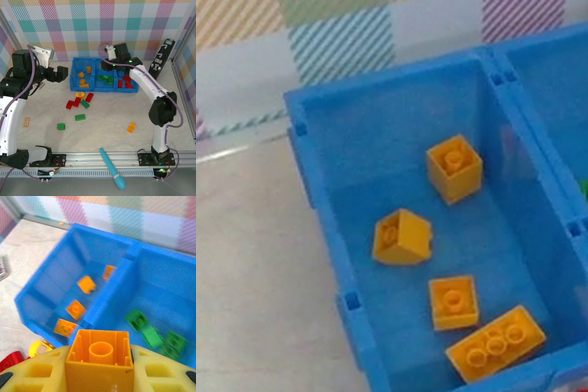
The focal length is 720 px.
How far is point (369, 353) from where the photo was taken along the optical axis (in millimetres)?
414

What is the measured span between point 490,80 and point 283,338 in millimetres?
239

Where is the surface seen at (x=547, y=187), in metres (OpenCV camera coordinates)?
(0.102, -0.005, 0.459)

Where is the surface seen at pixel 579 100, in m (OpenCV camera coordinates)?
(0.162, -0.083, 0.600)

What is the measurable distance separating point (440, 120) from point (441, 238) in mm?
94

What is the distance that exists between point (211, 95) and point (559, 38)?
29.8 centimetres

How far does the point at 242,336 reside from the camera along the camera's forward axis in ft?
1.78

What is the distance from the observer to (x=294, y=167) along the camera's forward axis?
0.63m

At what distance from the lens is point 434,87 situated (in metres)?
0.54

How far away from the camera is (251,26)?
59.5 centimetres

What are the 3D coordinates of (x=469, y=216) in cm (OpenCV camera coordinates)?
(6.3, 1.7, 58.0)

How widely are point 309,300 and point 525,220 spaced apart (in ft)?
0.56

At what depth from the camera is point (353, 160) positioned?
0.58m

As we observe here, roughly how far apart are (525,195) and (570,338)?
0.11m

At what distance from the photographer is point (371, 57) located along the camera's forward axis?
2.165ft

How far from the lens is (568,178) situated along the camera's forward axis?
462 millimetres

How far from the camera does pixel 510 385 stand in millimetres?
445
